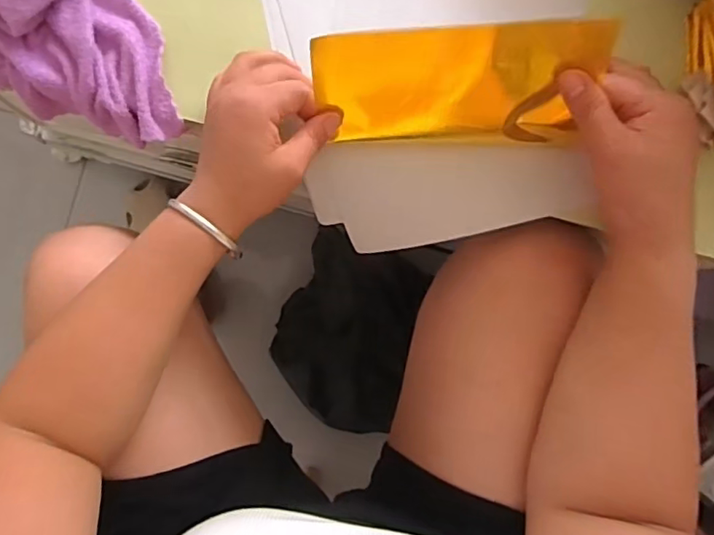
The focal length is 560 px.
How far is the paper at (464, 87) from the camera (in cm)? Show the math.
Opposite edges: (312, 85), (608, 67)
Real size ≈ 20.4 cm
Apparent size = √((608 - 312)² + (85 - 67)²) = 297 px
Depth = focal length · real size / apparent size = 560 · 20.4 / 297 = 38.5 cm
